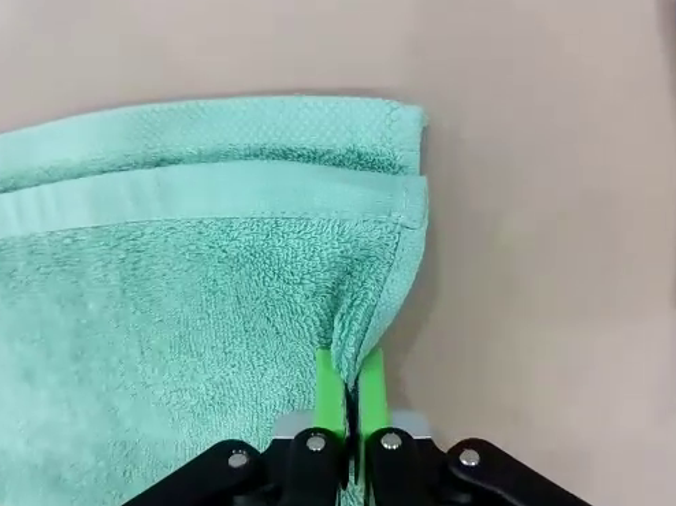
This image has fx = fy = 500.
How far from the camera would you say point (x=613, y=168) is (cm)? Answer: 15.7 cm
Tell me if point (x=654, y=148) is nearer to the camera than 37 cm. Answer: yes
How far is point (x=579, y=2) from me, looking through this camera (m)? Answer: 0.146 m
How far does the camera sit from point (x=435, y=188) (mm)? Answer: 165 mm
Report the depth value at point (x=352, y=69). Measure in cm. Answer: 15.9 cm
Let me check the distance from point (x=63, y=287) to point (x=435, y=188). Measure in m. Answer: 0.134 m
